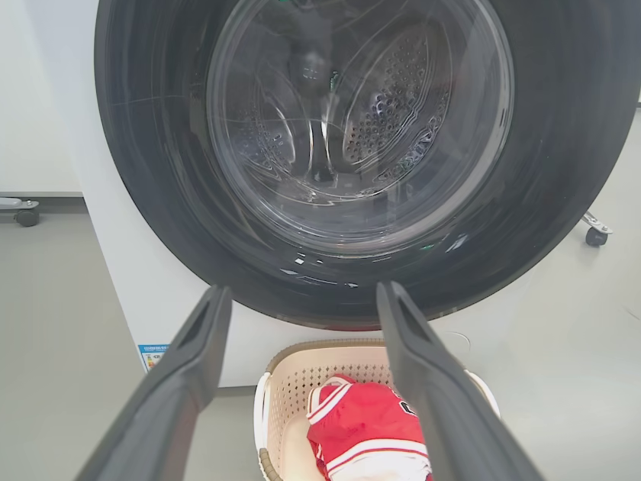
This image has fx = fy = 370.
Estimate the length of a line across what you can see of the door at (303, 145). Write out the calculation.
True span ≈ 44.8 cm
Opposite edges: (108, 145), (623, 145)
Apparent span = 623 - 108 = 515 px
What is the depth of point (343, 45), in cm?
36.3
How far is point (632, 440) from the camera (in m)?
0.551
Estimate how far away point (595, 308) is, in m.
0.809
